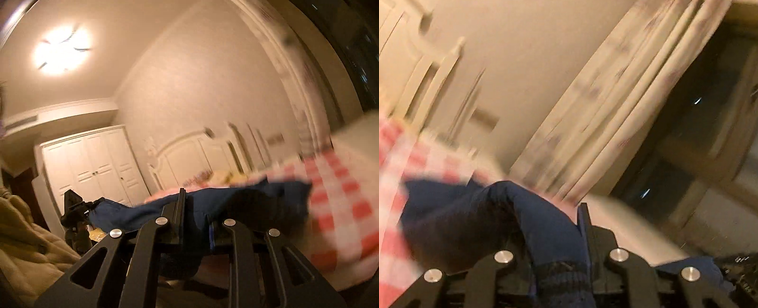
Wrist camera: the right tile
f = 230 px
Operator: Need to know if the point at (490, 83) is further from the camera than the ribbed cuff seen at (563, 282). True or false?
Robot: true
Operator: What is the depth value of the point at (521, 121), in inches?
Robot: about 59.1 in
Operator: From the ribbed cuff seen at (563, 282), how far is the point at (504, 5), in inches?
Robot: about 57.7 in
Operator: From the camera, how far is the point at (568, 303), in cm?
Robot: about 6.6 cm
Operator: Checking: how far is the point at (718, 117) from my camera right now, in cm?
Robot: about 109.5 cm
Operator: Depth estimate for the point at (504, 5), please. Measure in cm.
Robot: about 114.8 cm
